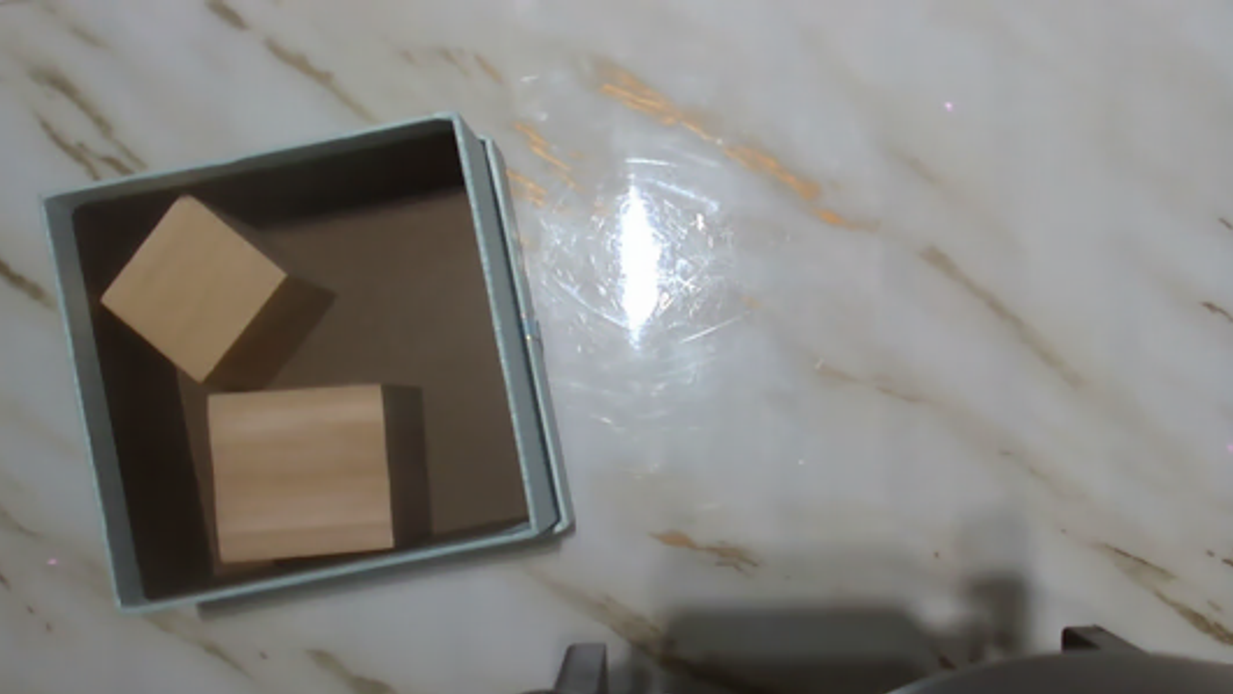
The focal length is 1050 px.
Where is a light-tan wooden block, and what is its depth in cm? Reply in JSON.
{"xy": [205, 293], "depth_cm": 37.3}
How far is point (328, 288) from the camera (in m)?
0.42
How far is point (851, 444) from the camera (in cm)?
42.6
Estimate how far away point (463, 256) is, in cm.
42.3
